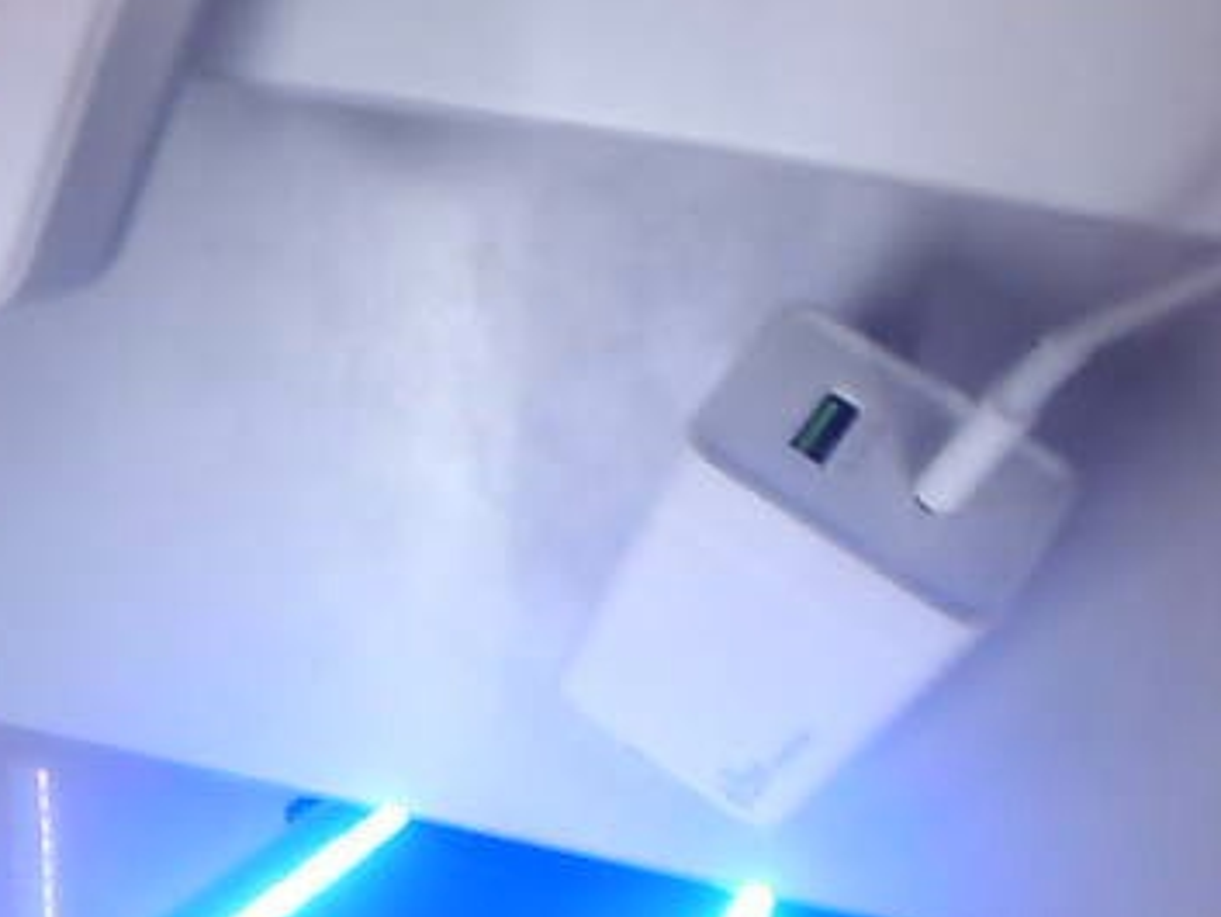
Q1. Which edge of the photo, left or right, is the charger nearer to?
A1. Right

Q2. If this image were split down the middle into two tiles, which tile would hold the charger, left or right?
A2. Right

